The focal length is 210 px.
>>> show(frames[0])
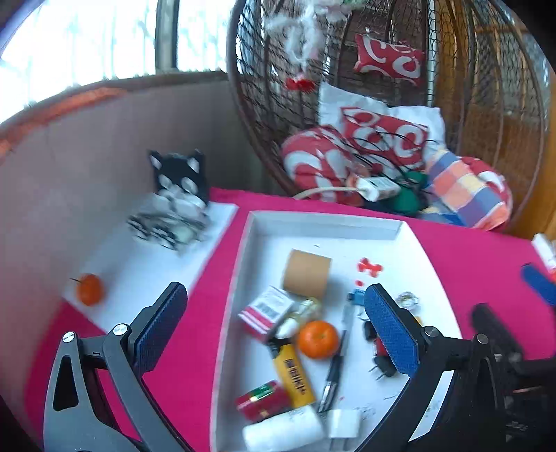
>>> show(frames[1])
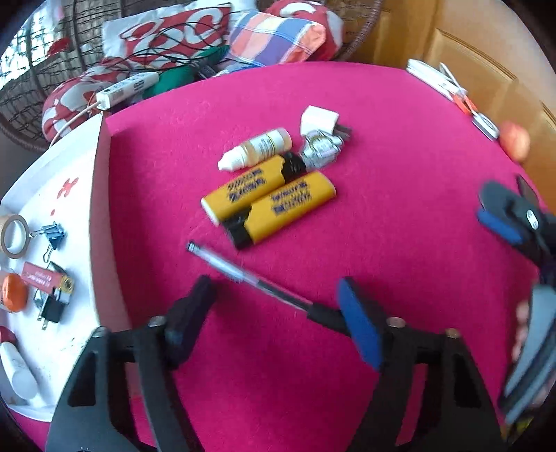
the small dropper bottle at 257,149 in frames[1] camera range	16.0 cm
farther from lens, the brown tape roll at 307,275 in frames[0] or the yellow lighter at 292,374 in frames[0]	the brown tape roll
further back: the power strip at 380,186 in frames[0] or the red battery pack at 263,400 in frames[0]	the power strip
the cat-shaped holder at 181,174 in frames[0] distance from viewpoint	31.4 cm
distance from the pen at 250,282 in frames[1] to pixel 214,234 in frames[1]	4.1 cm
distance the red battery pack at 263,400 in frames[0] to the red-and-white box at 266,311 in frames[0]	8.7 cm
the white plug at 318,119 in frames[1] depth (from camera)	16.4 cm
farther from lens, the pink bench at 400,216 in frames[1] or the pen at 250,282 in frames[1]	the pink bench
